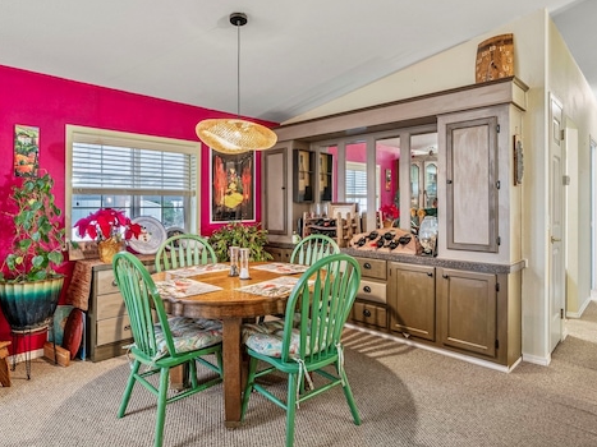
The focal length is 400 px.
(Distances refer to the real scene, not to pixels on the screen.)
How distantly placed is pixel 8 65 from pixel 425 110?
131 inches

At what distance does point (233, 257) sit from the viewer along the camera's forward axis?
280 centimetres

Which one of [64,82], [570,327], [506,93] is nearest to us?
[506,93]

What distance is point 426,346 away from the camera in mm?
3384

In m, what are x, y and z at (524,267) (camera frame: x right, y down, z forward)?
(1.82, 0.35, 3.15)

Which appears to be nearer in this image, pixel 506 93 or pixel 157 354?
pixel 157 354

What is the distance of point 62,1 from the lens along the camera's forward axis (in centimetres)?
242

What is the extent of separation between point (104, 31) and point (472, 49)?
293cm

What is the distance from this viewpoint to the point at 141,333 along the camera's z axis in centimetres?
216

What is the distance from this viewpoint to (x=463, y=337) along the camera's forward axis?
3140mm

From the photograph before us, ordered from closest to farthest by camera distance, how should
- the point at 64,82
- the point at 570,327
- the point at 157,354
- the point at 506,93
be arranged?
the point at 157,354
the point at 506,93
the point at 64,82
the point at 570,327

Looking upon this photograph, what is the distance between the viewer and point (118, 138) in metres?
3.77

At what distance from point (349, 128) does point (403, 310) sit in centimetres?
184

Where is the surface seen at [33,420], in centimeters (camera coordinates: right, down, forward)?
(-152, 114, 236)

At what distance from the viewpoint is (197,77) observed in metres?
3.65

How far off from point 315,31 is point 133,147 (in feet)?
6.80

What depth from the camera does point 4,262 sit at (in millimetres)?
3114

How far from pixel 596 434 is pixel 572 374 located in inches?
34.5

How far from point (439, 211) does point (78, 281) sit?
3054mm

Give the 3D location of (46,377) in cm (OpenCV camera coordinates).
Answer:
(-182, 112, 296)

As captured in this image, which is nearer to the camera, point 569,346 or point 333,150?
point 569,346

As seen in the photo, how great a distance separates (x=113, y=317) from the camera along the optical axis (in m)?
3.32
